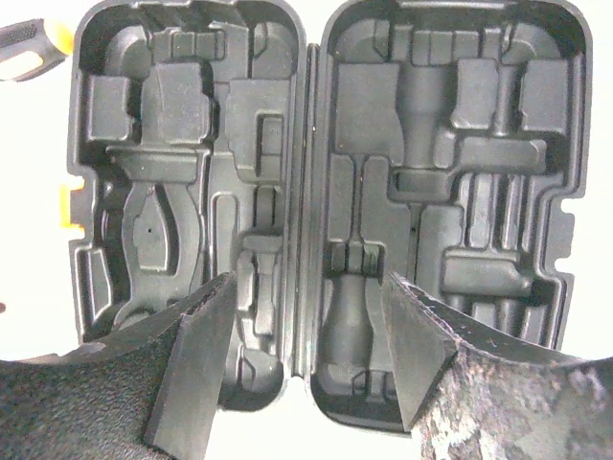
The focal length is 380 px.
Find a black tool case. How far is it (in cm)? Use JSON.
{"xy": [414, 146], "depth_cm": 23.0}
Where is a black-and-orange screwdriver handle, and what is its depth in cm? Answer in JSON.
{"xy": [34, 45], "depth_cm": 23.1}
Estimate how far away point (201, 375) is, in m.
0.104
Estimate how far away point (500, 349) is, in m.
0.073
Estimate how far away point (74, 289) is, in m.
0.240
